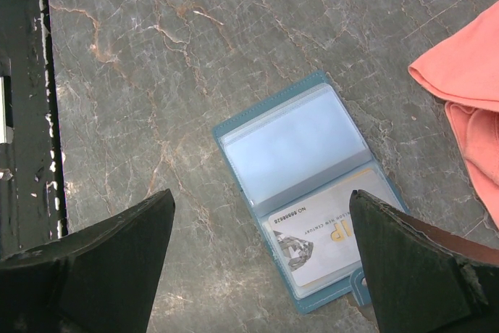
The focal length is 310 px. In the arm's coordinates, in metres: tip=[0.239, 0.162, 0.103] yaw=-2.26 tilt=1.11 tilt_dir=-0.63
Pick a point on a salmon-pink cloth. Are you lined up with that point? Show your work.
Salmon-pink cloth: pixel (497, 69)
Where the gripper would land if lowered straight down: (275, 208)
Error right in the picture ≈ 0.159 m
Error up in the picture ≈ 0.095 m
Picture right, in the arm's axes = (cos(yaw), sin(yaw)) = (cos(-2.26), sin(-2.26)) = (-0.636, -0.772)
Picture up, in the arm's axes = (-sin(yaw), cos(yaw)) = (0.772, -0.636)
Move = error right * picture right + error up * picture up = 0.159 * (-0.636, -0.772) + 0.095 * (0.772, -0.636) = (-0.028, -0.183) m
Target = tip + move = (0.239, 0.162) + (-0.028, -0.183) = (0.211, -0.021) m
Distance to move = sqrt((-0.028)^2 + (-0.183)^2) = 0.185 m
Lined up (within 0.02 m)? 0.185 >= 0.02, so no
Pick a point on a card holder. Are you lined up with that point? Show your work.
Card holder: pixel (292, 145)
Where the gripper would land if lowered straight down: (275, 208)
Error right in the picture ≈ 0.014 m
Error up in the picture ≈ 0.046 m
Picture right, in the arm's axes = (cos(yaw), sin(yaw)) = (cos(-2.26), sin(-2.26)) = (-0.636, -0.772)
Picture up, in the arm's axes = (-sin(yaw), cos(yaw)) = (0.772, -0.636)
Move = error right * picture right + error up * picture up = 0.014 * (-0.636, -0.772) + 0.046 * (0.772, -0.636) = (0.027, -0.040) m
Target = tip + move = (0.239, 0.162) + (0.027, -0.040) = (0.266, 0.122) m
Distance to move = sqrt(0.027^2 + (-0.040)^2) = 0.048 m
Lined up (within 0.02 m)? 0.048 >= 0.02, so no
